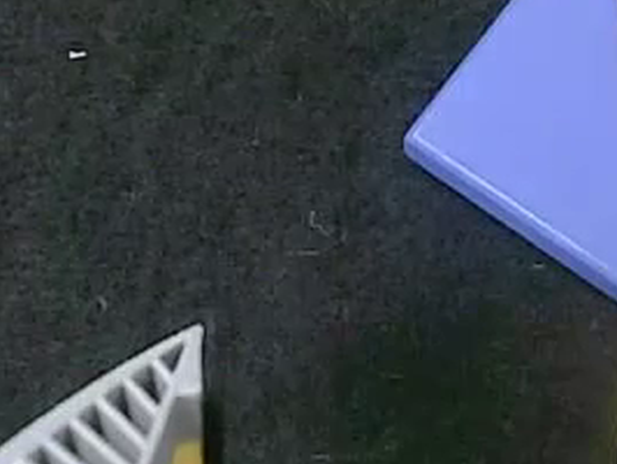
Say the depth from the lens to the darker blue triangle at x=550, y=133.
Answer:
15.2 cm
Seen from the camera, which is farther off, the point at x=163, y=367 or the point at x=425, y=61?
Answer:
The point at x=425, y=61
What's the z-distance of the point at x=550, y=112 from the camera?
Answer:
15.3 cm
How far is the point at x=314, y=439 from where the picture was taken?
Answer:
14.9 cm
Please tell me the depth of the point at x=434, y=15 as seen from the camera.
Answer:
16.3 cm
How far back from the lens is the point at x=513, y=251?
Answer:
15.2 cm
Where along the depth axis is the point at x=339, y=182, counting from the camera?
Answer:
15.8 cm
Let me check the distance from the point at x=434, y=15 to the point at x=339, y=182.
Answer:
3.0 cm
